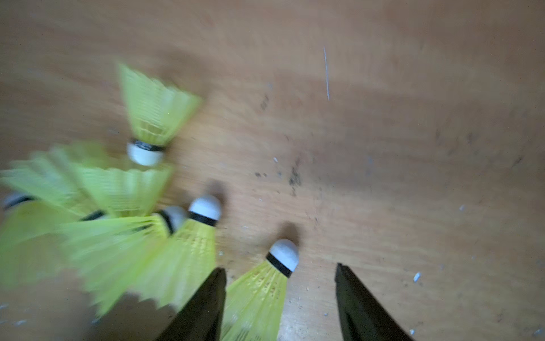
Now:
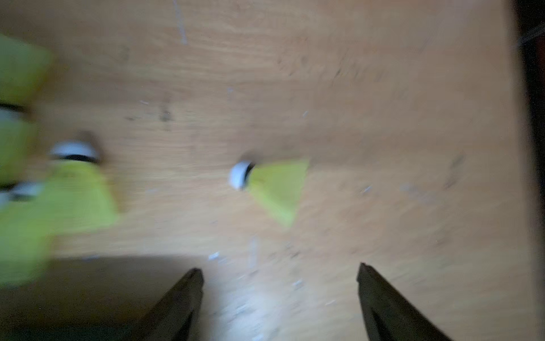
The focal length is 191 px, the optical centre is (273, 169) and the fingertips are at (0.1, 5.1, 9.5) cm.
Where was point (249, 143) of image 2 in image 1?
[383, 231]
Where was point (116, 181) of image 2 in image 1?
[232, 241]
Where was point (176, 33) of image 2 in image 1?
[320, 86]
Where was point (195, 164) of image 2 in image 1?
[317, 241]
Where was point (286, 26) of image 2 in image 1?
[453, 90]
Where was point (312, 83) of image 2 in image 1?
[478, 168]
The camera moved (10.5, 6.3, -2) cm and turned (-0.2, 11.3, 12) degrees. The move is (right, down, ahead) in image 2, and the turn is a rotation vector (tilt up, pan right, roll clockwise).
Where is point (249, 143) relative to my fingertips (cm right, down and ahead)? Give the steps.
Same point in image 1: (383, 231)
Lens distortion: small
Corrected for the turn = (383, 231) rotated by (0.2, -11.3, -12) degrees = (347, 206)
Parallax in x = 347 - 249 = 98 px
Pixels from centre = 347 - 273 = 74 px
Depth = (focal length * move right - pixels from centre * move ahead) / parallax = (191 * 10.5 - 74 * (-2)) / 98 = (2005.5 - (-148)) / 98 = 2153.5 / 98 = 22.0 cm
Right of the camera: about -2.7 cm
Down from the camera: about -2.8 cm
From the fingertips = (right, down, depth) - fingertips = (-2.7, -2.8, 22.0) - (0.1, 5.1, 9.5) = (-2.8, -7.9, 12.5) cm
Is that point where the fingertips would close? no
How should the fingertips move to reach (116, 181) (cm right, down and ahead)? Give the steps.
Same point in image 1: (232, 241)
Lens distortion: small
Corrected for the turn = (232, 241) rotated by (0.2, -11.3, -12) degrees = (208, 256)
Parallax in x = 208 - 116 = 92 px
Pixels from centre = 208 - 273 = -65 px
Depth = (focal length * move right - pixels from centre * move ahead) / parallax = (191 * 10.5 - (-65) * (-2)) / 92 = (2005.5 - 130) / 92 = 1875.5 / 92 = 20.4 cm
Right of the camera = (x - centre x) * depth / focal length = (116 - 273) * 20.4 / 191 = -16.8 cm
Down from the camera = (y - centre y) * depth / focal length = (181 - 169) * 20.4 / 191 = 1.3 cm
From the fingertips = (right, down, depth) - fingertips = (-16.8, 1.3, 20.4) - (0.1, 5.1, 9.5) = (-16.9, -3.8, 10.9) cm
Is that point where the fingertips would close? no
